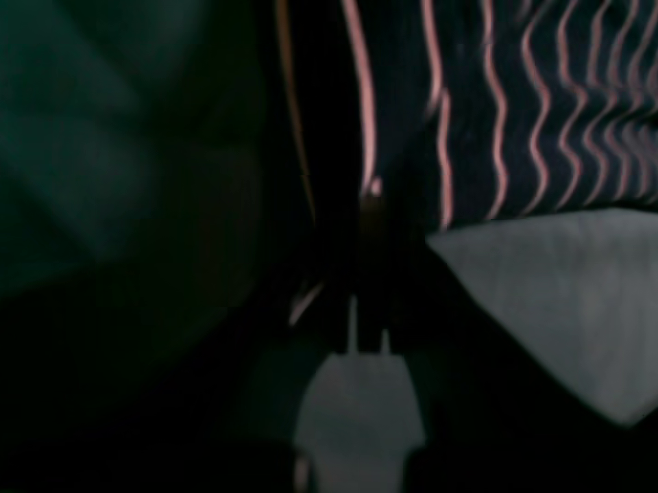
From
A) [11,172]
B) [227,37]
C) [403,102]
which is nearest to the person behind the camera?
[11,172]

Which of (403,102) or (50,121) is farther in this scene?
(403,102)

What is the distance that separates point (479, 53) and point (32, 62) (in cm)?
14.8

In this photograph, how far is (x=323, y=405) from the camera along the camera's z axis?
12.6cm

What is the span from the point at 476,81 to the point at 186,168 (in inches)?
4.73

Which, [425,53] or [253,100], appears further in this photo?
[425,53]

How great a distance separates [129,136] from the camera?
0.314 feet

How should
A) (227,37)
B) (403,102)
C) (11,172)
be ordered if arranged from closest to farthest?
(11,172) → (227,37) → (403,102)

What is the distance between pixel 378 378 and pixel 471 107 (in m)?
0.115

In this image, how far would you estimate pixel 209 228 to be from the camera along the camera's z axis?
4.15 inches

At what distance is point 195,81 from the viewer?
0.102 meters

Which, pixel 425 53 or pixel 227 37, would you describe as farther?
pixel 425 53

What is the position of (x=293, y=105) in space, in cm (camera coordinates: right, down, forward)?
(-1.0, -4.2, 11.4)

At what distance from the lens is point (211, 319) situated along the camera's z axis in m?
0.107

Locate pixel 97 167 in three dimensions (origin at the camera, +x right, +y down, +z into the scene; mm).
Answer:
(-54, -18, 93)

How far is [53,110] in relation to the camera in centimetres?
8.8

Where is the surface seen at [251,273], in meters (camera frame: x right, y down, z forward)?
(-0.022, 0.008, 0.112)

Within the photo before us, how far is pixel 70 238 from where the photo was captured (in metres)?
0.091

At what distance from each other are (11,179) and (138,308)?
0.038m

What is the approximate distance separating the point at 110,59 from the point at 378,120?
7.7 cm

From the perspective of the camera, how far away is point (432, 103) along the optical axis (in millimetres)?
140

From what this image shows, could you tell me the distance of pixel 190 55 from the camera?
0.332 feet

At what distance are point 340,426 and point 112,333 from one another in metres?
0.078
